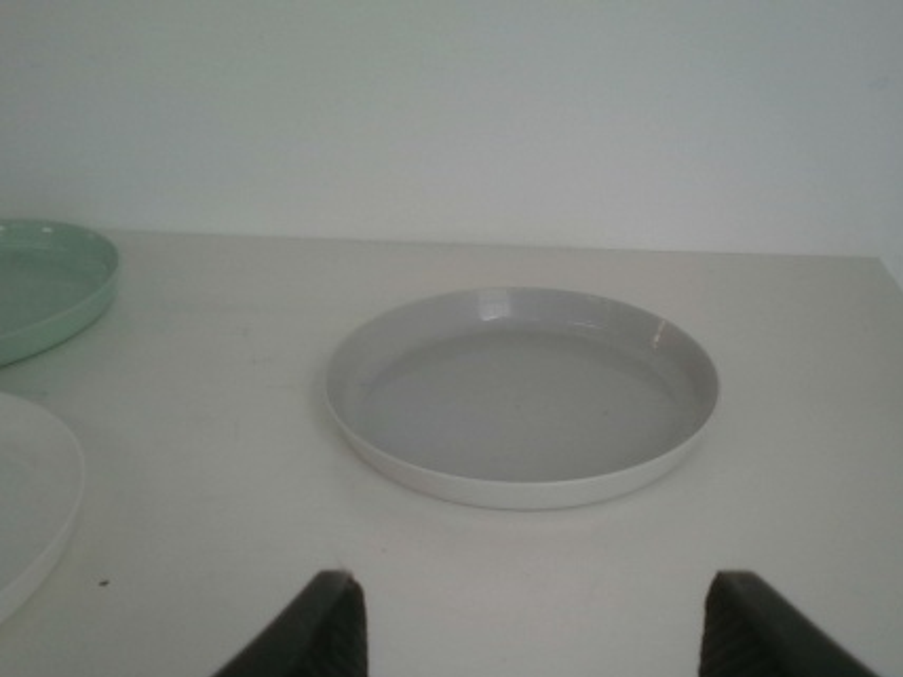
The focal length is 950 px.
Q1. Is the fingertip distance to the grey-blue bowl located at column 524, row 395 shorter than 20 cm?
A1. No.

